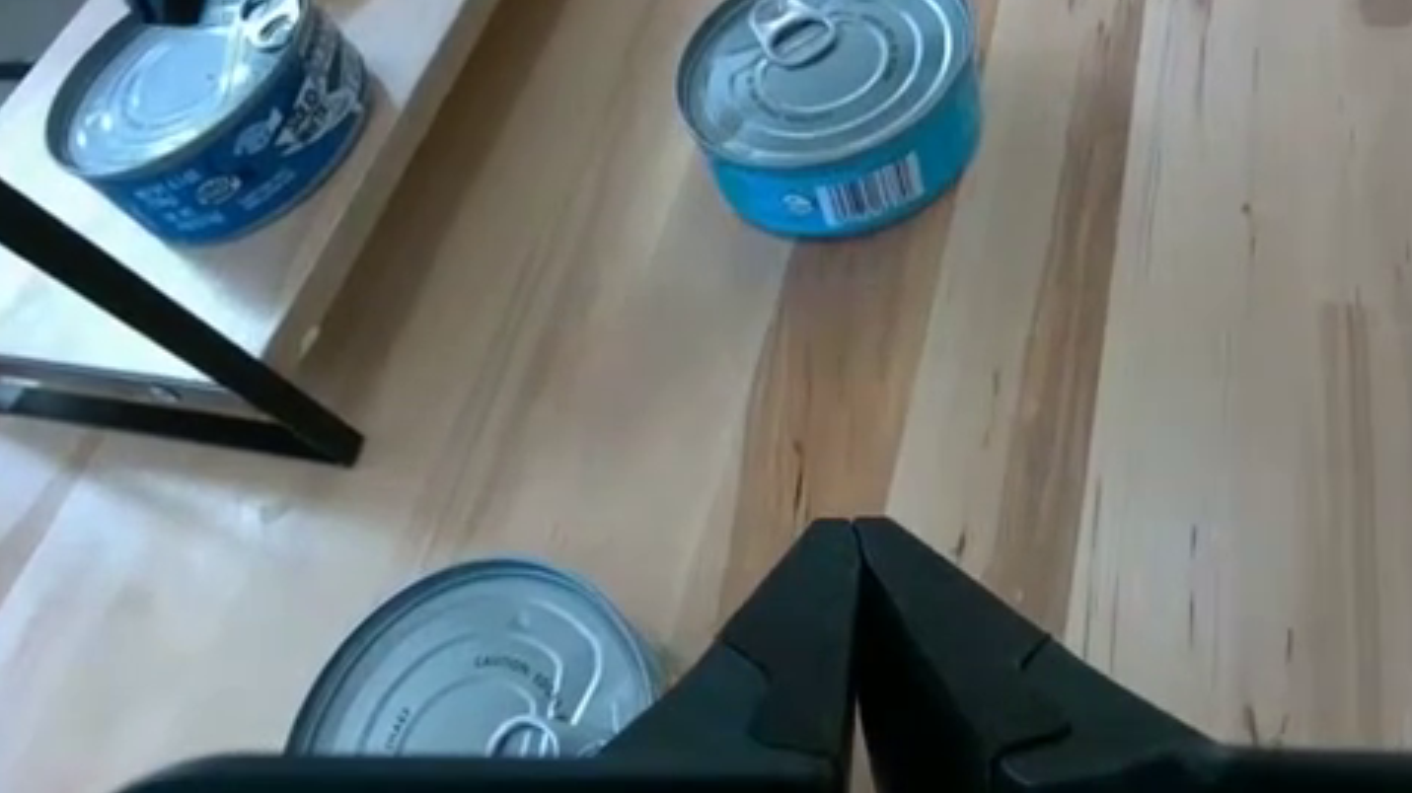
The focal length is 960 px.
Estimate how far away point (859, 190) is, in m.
0.255
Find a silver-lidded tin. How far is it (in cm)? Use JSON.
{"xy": [492, 667], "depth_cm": 20.3}
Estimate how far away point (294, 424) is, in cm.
26.0
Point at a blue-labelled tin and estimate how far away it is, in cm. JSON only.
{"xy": [830, 63], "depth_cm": 26.5}
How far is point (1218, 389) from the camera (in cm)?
22.0
